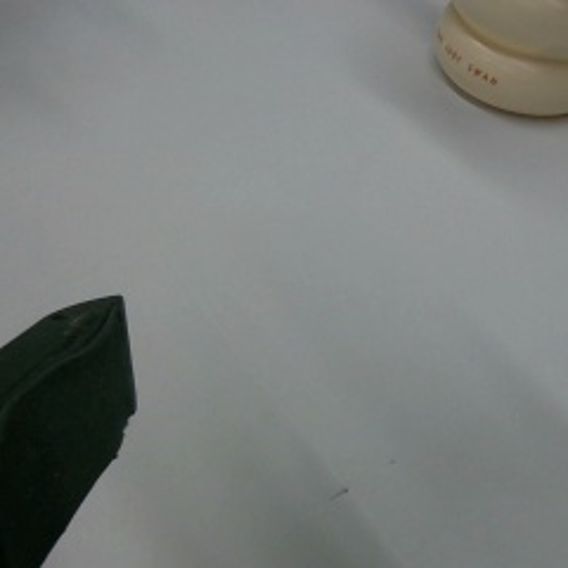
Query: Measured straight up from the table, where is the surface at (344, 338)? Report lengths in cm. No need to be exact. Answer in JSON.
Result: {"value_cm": 0}
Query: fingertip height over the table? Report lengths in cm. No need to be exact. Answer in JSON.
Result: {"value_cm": 7}
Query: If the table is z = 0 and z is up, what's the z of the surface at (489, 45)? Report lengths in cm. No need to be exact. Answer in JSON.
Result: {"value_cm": 3}
